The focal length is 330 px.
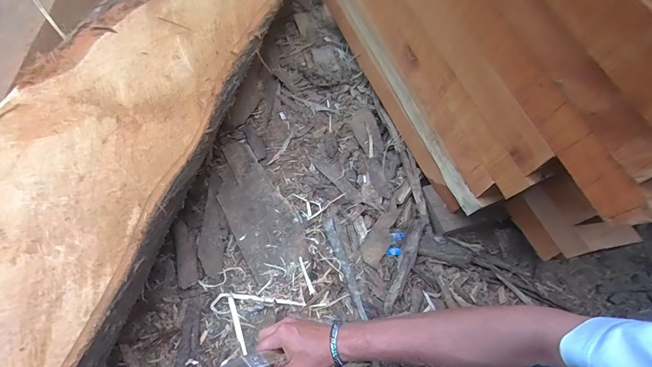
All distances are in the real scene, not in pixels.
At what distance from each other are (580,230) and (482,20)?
425 mm

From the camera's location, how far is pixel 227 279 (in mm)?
751

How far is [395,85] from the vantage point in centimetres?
84.0

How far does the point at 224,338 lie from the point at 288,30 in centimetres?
90.4

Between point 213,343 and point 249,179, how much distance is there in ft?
1.220

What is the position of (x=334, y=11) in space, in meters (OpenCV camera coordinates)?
(0.026, -0.534, 1.032)

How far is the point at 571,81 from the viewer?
435 mm

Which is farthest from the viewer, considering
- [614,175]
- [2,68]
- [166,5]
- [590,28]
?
[2,68]

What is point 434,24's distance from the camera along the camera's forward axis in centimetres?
65.6

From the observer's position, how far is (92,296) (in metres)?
0.461

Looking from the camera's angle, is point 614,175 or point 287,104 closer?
point 614,175

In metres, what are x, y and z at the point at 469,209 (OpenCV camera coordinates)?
(0.301, 0.055, 0.700)

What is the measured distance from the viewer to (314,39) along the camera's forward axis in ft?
3.465

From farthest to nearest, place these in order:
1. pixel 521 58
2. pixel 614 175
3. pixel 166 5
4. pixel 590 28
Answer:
pixel 166 5 → pixel 521 58 → pixel 614 175 → pixel 590 28

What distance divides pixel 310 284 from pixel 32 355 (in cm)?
46.6

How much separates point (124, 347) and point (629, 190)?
88.2cm

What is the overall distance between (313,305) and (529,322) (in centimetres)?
47.1

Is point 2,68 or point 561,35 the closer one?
point 561,35

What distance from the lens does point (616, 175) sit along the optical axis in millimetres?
418

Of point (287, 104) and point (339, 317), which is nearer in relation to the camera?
point (339, 317)

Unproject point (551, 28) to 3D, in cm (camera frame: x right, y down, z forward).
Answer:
(30.4, -21.0, 44.9)

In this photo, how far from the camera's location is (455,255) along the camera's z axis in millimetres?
770

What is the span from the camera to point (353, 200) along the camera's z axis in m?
0.831
